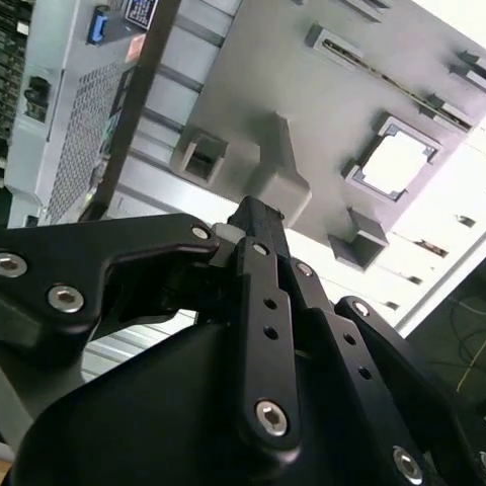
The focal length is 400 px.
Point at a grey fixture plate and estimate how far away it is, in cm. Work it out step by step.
Position in the image: (265, 71)
Edges: (220, 53), (446, 159)
Size in pixels = √((446 - 220)² + (159 - 53)²) = 250 px
Actual size ≈ 21.6 cm
Distance = focal length · actual size / size in pixels = 400 · 21.6 / 250 = 34.6 cm
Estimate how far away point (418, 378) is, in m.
0.096
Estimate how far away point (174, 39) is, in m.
0.318
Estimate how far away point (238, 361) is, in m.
0.071
